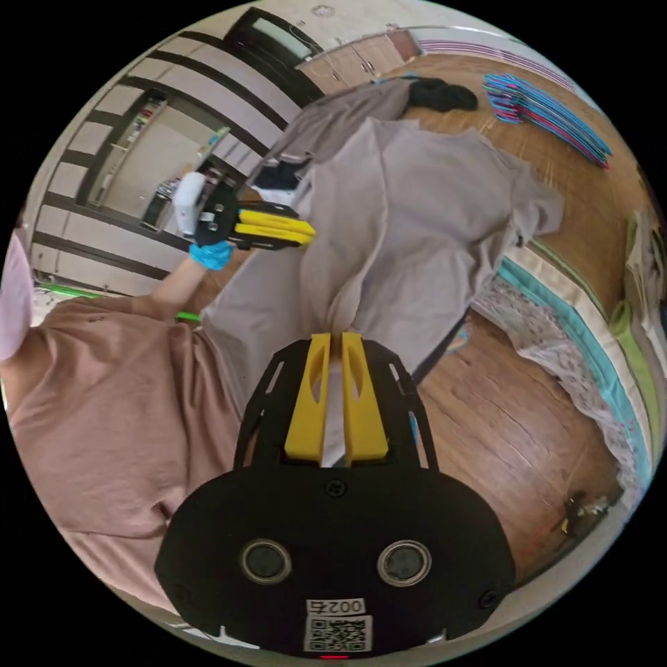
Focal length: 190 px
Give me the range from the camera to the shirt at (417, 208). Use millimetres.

Approx. 310 mm

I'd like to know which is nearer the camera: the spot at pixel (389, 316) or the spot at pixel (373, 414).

The spot at pixel (373, 414)

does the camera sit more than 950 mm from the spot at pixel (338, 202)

No

